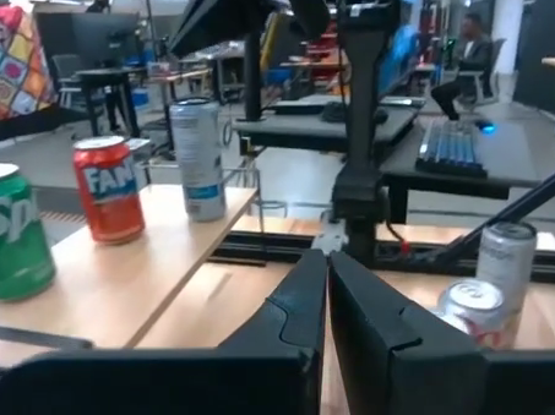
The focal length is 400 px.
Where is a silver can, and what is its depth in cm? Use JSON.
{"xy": [197, 158], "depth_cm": 50.1}
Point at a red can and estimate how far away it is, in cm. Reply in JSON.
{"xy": [109, 191], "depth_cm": 45.5}
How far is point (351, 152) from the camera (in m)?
0.623
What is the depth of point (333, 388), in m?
0.419
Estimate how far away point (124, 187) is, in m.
0.464
